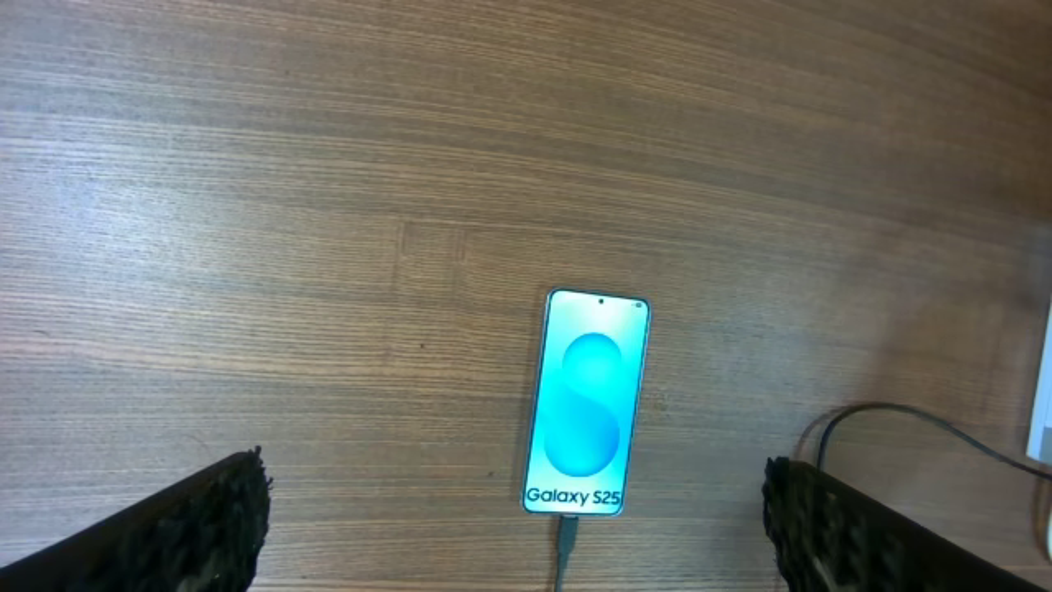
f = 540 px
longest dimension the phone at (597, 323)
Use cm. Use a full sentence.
Taking its longest dimension, the phone at (597, 323) measures about 14.4 cm.
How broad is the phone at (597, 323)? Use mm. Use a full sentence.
The real-world width of the phone at (597, 323) is close to 69 mm.
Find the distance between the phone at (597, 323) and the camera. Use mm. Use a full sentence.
From the viewpoint of this photo, the phone at (597, 323) is 344 mm away.
